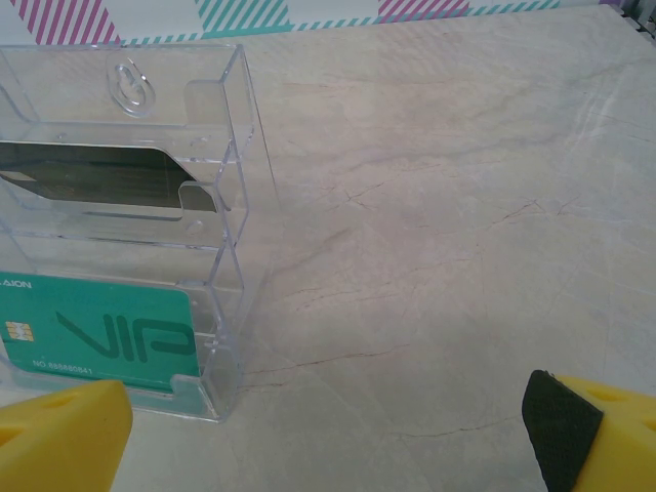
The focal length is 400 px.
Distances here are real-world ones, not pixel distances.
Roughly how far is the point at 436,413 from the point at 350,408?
32 millimetres

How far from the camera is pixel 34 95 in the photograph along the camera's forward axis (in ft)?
1.075

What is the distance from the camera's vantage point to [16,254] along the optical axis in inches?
8.44

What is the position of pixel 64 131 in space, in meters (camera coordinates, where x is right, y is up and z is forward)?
(-0.190, 0.085, 0.293)

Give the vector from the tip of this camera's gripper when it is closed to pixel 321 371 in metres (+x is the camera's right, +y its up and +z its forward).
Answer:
(-0.002, -0.015, 0.071)

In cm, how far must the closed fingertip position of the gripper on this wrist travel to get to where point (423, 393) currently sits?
7.6

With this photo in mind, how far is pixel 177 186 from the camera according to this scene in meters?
0.138

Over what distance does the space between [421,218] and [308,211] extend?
6.1 cm

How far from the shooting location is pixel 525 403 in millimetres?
93

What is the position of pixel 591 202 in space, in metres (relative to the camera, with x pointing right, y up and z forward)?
(0.140, 0.023, 0.208)

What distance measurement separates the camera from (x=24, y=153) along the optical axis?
0.143 metres

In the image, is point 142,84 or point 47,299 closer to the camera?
point 47,299

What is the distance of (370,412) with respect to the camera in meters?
0.152

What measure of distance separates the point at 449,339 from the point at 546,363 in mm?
38

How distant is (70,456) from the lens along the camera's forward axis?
73 millimetres

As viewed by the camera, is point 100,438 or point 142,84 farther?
point 142,84

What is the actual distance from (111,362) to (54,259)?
96 mm

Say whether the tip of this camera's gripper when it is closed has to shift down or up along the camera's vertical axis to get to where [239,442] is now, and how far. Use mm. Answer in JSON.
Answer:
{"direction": "down", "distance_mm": 38}

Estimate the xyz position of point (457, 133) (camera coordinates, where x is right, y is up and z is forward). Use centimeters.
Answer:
(8.5, 7.2, 25.3)

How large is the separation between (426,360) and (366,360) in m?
0.024

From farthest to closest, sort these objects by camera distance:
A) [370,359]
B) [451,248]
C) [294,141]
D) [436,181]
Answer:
[294,141] → [436,181] → [451,248] → [370,359]

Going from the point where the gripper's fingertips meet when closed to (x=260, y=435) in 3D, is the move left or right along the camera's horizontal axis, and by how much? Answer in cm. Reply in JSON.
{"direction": "left", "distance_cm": 2.5}

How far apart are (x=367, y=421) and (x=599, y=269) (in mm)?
127

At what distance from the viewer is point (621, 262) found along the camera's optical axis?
0.184 m

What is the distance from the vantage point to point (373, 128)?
10.36 inches

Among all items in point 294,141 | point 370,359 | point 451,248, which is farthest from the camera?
point 294,141

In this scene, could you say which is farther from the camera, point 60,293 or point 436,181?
point 436,181
